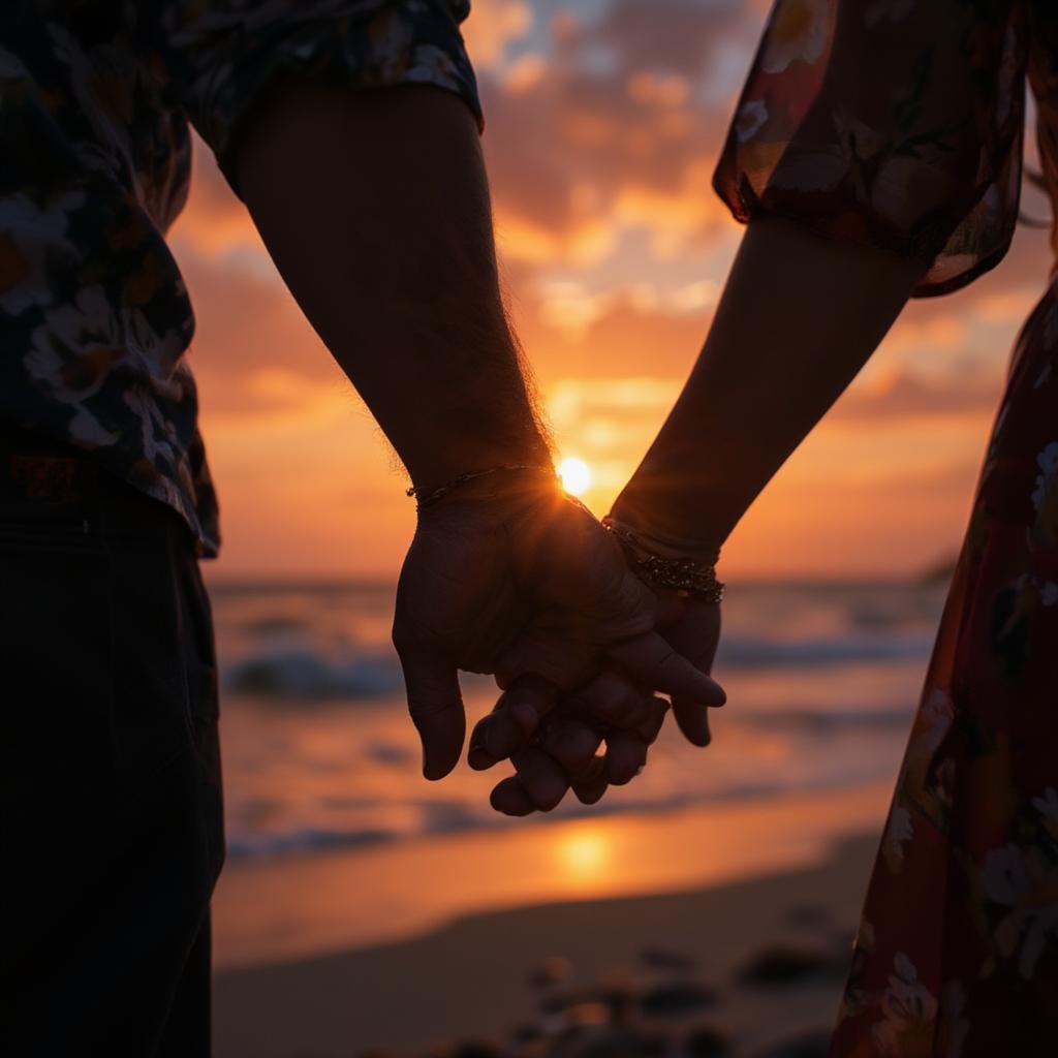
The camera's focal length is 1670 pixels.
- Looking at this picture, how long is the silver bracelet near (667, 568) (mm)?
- 69 millimeters
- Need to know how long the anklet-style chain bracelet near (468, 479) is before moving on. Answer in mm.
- 63 millimeters
